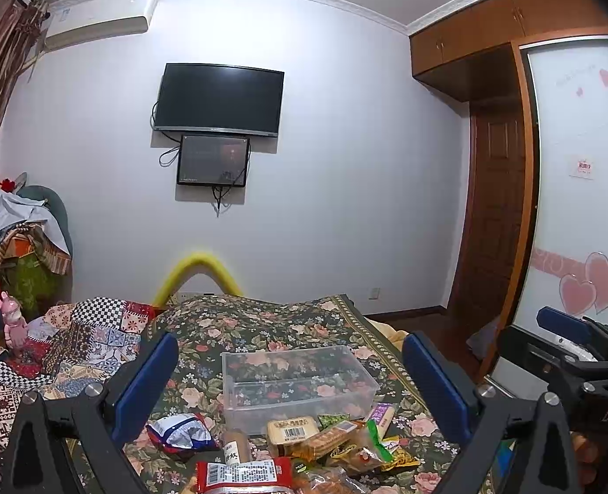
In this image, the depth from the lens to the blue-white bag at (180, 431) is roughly 11.5 in.
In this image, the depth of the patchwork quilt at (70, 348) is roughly 25.2 in.
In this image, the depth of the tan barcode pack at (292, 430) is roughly 12.9 in.
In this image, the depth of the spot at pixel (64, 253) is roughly 42.3 in.
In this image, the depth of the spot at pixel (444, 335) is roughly 74.8 in.
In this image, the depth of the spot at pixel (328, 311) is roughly 33.7 in.
